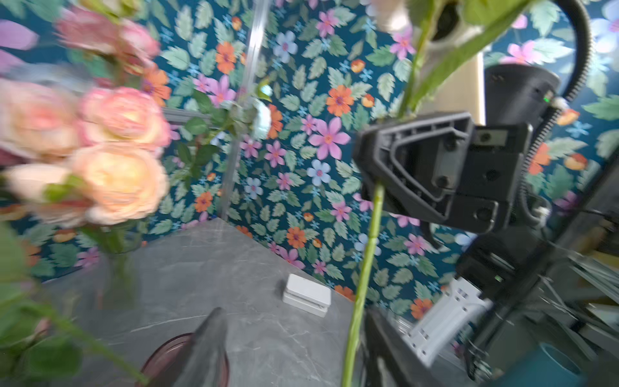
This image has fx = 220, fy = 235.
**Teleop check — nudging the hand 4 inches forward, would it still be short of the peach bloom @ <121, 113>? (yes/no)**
yes

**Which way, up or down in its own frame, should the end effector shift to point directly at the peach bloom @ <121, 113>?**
up

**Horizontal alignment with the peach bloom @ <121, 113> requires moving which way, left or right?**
left

